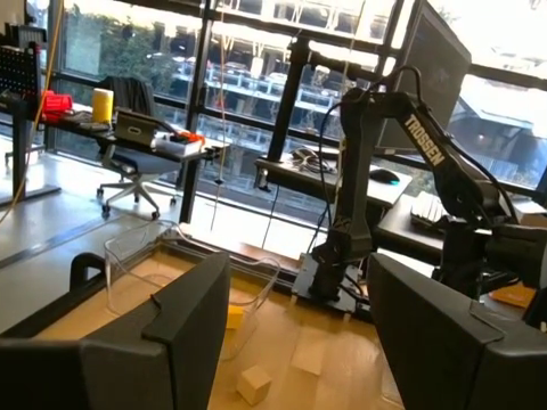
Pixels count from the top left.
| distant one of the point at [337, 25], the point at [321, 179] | The point at [337, 25] |
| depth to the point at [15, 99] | 2.11 m |
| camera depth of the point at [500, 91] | 3.20 m |
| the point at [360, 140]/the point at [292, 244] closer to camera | The point at [360, 140] |
